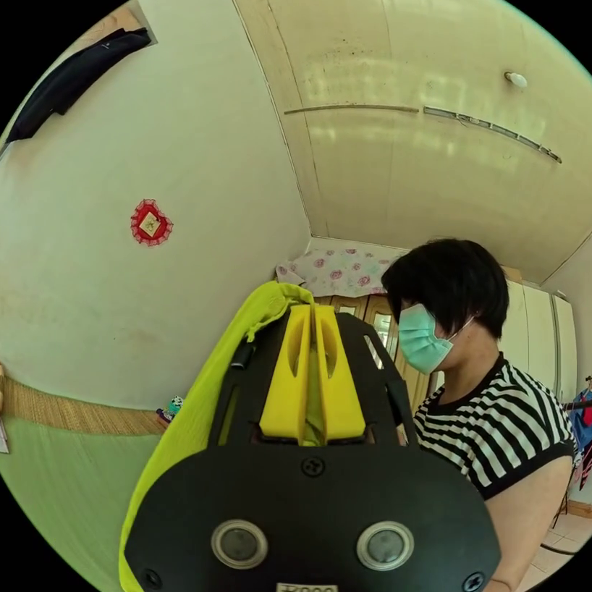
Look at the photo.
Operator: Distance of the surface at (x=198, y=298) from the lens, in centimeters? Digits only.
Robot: 165.8
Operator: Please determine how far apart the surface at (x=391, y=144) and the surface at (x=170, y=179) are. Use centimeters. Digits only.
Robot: 223.6
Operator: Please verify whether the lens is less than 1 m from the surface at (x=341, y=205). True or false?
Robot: False.
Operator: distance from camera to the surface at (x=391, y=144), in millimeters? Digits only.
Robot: 1802
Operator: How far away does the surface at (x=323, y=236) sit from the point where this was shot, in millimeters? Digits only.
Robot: 3550
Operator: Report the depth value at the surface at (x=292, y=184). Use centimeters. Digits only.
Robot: 264.1
